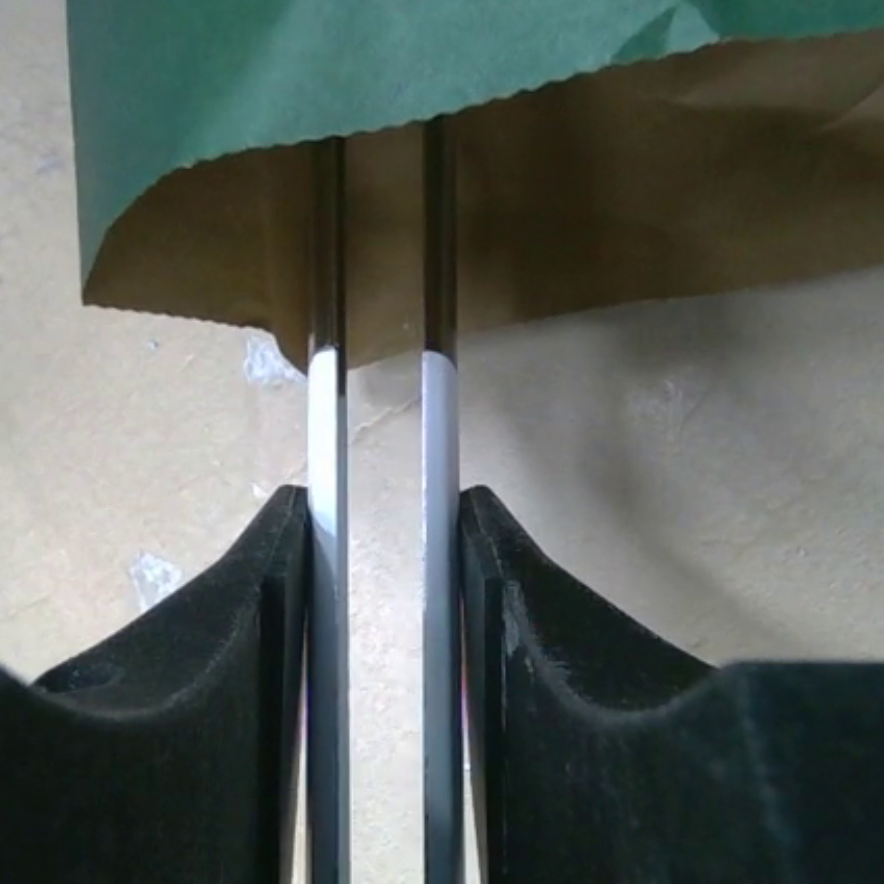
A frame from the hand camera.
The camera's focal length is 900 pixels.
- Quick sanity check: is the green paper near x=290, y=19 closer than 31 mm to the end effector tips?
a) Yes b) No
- b
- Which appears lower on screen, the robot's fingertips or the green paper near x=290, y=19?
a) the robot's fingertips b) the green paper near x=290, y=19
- a
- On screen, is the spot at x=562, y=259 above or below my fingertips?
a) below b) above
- b
